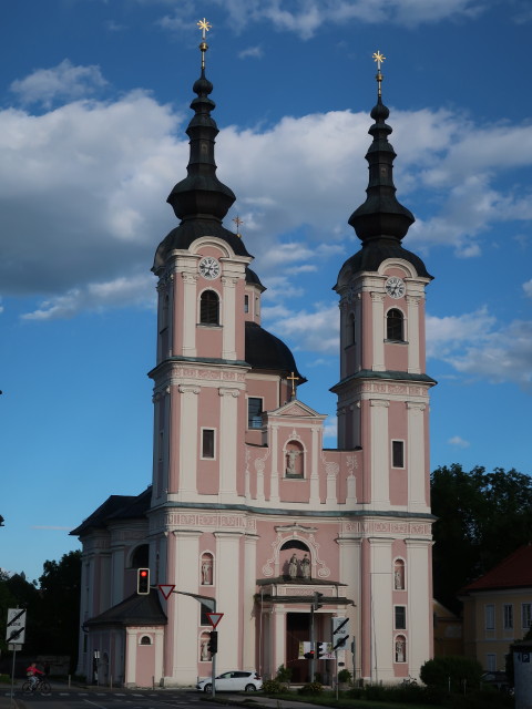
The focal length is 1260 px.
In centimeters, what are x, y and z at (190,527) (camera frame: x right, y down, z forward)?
(-360, 823, 5956)

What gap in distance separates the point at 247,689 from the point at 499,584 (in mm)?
18825

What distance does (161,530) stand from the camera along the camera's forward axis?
6038 cm

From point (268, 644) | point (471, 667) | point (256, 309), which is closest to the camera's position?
point (471, 667)

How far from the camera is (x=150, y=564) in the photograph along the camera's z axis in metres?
62.0

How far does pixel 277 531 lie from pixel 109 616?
9279mm

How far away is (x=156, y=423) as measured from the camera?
208 feet

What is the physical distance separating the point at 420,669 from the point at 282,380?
20481 mm

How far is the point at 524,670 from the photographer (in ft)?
110

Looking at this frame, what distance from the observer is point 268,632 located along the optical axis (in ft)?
197

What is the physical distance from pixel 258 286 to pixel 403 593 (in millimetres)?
24199

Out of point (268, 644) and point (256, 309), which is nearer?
point (268, 644)

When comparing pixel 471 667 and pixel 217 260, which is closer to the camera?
pixel 471 667

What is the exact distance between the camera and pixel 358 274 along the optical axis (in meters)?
65.2

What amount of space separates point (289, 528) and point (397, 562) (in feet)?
18.4

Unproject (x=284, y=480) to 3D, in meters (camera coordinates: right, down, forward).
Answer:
(0.93, 6.39, 63.78)

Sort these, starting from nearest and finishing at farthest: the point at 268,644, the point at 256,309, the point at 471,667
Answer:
the point at 471,667 < the point at 268,644 < the point at 256,309

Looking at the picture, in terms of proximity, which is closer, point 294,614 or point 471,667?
point 471,667

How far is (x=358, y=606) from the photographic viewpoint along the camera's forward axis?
61844 millimetres

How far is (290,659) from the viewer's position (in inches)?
2377

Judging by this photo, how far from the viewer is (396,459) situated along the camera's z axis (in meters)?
63.9

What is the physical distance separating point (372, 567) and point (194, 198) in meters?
20.6

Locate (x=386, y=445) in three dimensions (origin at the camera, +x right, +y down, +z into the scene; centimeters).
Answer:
(610, 464, 6366)
